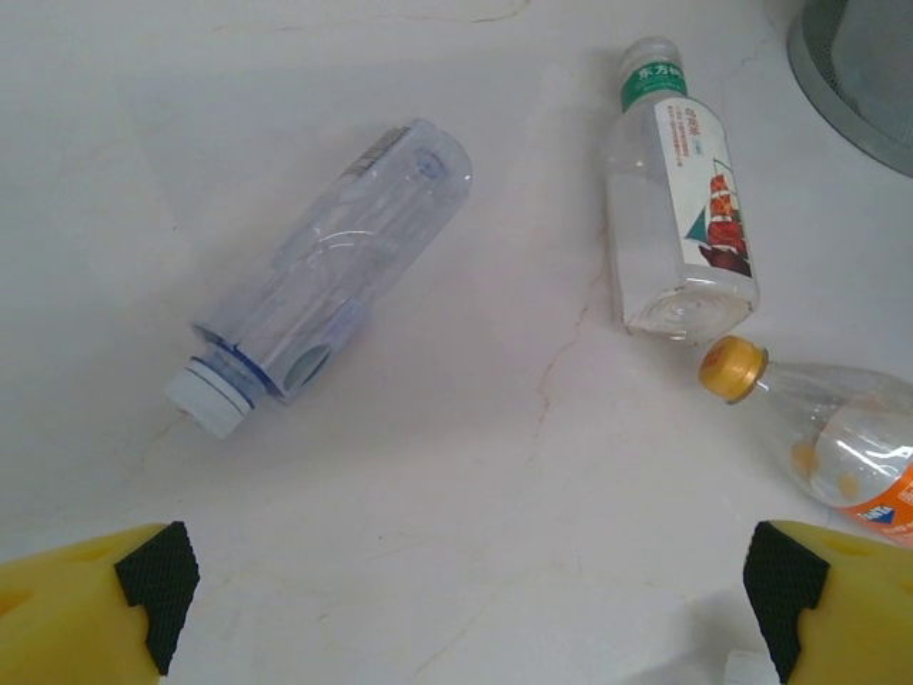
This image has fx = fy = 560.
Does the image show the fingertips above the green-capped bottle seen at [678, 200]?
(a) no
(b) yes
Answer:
a
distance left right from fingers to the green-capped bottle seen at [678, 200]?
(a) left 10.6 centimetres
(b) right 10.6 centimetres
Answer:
b
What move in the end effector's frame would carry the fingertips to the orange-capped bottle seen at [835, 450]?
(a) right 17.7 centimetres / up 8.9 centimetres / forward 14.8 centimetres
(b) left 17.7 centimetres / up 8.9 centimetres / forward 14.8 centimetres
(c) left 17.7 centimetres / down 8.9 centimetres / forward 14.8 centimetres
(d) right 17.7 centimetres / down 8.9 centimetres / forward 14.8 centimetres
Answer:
d
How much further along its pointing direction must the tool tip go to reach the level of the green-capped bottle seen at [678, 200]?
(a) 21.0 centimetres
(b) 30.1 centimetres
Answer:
a
